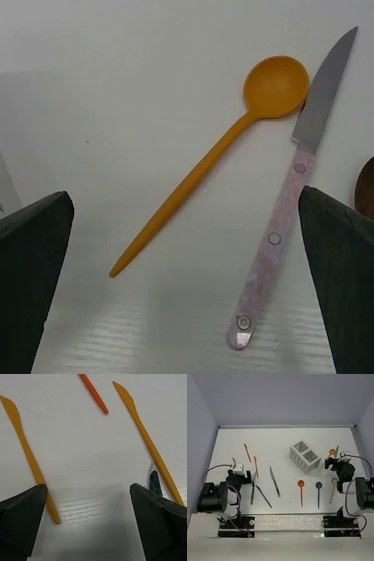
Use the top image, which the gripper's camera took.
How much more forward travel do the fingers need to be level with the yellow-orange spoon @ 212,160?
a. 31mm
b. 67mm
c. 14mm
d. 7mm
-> b
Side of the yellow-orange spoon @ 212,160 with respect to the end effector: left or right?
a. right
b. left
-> a
